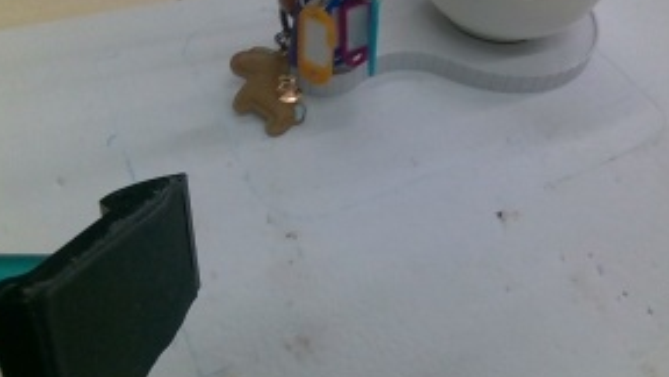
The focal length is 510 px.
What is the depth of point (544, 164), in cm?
30.8
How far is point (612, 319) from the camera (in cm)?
24.9
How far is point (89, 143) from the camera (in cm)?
27.2
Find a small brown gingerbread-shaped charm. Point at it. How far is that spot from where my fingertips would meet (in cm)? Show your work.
Where the fingertips would meet: at (428, 200), depth ≈ 11.4 cm
Small brown gingerbread-shaped charm: at (268, 96), depth ≈ 29.8 cm
Forward = object depth - fingertip depth = 29.8 - 11.4 = 18.4 cm
Right of the fingertips ≈ -7.9 cm
Down from the fingertips ≈ -4.9 cm
Straight-line distance = √(forward² + right² + down²) = √(18.4² + (-7.9)² + (-4.9)²) = 20.6 cm
